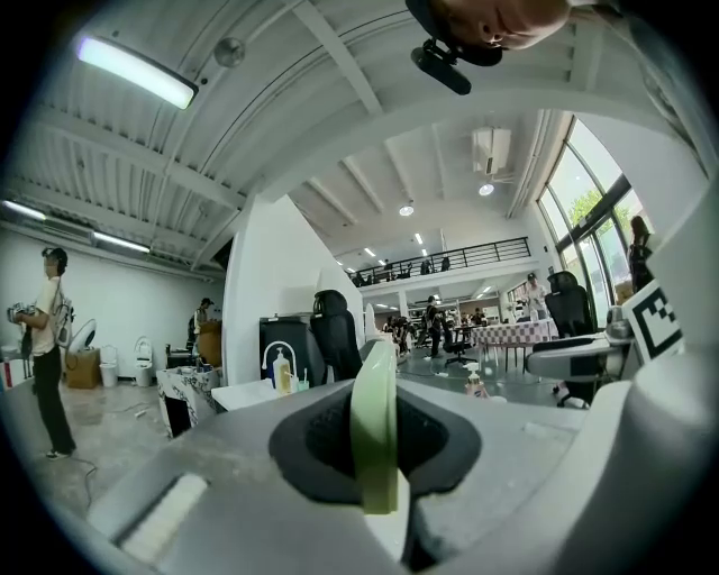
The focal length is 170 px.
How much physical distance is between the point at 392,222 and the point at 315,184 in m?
3.62

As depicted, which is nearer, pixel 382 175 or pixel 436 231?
pixel 382 175

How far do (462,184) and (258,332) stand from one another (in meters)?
7.41

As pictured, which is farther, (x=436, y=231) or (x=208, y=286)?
(x=436, y=231)

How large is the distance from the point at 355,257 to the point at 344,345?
7.92 meters

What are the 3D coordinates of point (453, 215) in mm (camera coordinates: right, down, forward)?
(3589, -3182, 6158)

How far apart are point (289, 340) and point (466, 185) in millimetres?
7383

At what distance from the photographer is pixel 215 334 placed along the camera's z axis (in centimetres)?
181.0

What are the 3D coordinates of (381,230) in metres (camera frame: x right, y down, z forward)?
(0.707, -2.795, 7.397)

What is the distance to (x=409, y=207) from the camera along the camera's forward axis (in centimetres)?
546.0

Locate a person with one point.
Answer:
[47,348]

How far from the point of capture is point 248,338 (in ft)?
4.36

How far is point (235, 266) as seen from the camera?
4.544ft

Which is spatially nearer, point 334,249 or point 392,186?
point 392,186

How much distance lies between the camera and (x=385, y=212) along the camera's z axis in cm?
728.4

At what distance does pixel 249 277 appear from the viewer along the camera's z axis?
143.1 cm

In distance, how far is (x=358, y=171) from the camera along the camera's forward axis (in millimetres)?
5091

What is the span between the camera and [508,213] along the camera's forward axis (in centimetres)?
506.5
